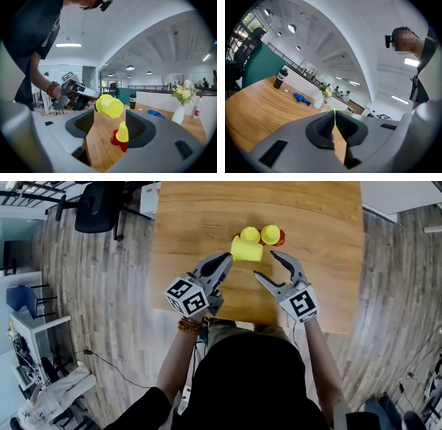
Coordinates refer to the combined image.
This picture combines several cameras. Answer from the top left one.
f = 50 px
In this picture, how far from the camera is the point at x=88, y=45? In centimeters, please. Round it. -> 240 centimeters.
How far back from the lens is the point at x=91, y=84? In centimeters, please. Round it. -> 384 centimeters.
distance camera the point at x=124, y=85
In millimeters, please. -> 6263 millimeters.
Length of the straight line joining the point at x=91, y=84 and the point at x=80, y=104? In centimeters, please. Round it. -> 388 centimeters.
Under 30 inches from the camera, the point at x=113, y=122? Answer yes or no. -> Yes.
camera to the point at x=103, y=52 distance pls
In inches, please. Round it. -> 100 inches.
